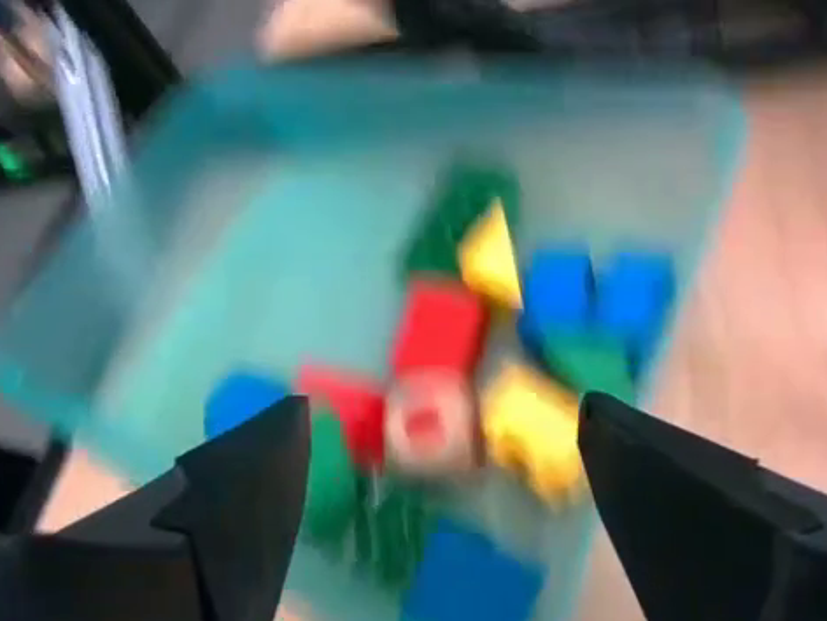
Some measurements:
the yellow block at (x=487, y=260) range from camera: 20.3 centimetres
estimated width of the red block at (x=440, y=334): 3.1 centimetres
